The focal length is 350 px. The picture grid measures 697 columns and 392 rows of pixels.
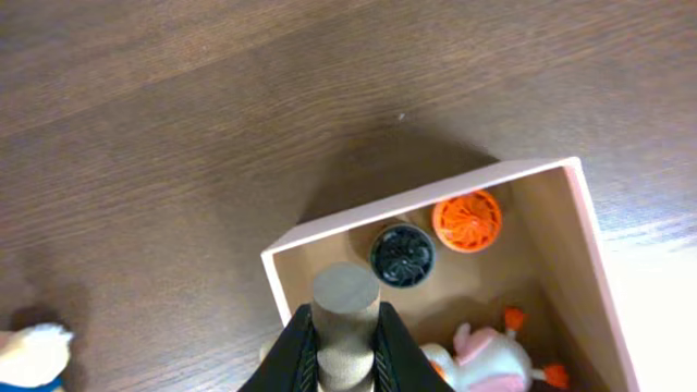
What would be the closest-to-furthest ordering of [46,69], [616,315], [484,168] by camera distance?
1. [616,315]
2. [484,168]
3. [46,69]

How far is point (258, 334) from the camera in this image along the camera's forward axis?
315mm

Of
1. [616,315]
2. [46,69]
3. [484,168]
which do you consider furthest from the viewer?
[46,69]

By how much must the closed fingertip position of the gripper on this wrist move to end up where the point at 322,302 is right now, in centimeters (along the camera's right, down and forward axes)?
(-0.5, -1.0, -1.5)

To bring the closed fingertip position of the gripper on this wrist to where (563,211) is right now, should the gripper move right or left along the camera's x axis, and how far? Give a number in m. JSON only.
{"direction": "right", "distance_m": 0.132}

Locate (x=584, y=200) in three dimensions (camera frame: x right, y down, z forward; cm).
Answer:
(12.9, 0.2, 19.3)

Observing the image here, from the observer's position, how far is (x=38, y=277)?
323mm

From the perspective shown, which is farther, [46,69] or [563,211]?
[46,69]

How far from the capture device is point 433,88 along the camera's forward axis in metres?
0.294

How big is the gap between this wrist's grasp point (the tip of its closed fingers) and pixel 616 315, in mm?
183

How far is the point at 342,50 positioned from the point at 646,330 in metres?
0.349

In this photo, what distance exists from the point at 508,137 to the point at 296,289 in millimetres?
208

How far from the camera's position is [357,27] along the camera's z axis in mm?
294

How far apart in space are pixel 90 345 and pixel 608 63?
1.690 ft

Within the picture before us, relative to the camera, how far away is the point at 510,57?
28.9 centimetres

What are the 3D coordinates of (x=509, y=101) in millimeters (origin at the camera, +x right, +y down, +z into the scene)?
(132, -79, 291)

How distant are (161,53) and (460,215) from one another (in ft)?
0.936

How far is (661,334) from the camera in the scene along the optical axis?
296 mm

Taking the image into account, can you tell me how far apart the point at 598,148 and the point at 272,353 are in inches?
12.63

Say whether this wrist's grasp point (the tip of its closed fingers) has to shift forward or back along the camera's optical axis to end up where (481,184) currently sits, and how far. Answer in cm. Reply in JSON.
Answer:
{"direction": "forward", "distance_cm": 10.3}

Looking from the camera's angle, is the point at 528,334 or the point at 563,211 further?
the point at 528,334

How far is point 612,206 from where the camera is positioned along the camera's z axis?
0.292 metres

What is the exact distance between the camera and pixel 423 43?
0.958ft

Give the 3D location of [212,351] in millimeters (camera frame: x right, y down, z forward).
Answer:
(-124, 139, 318)

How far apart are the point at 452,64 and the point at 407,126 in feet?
0.205

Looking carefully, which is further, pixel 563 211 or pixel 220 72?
pixel 220 72

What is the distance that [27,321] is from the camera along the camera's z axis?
1.069 feet
